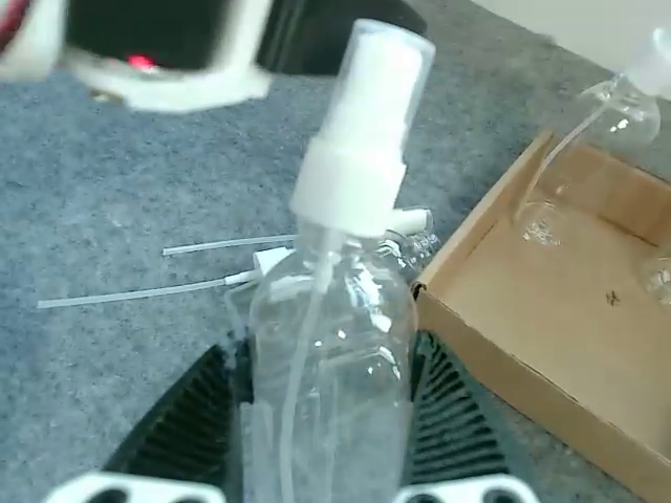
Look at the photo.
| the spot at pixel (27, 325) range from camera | 23.0 cm |
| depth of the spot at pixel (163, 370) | 22.2 cm |
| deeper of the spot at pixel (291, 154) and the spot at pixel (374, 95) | The spot at pixel (291, 154) |
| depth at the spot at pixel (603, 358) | 24.2 cm |
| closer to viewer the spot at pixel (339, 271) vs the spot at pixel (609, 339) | The spot at pixel (339, 271) |
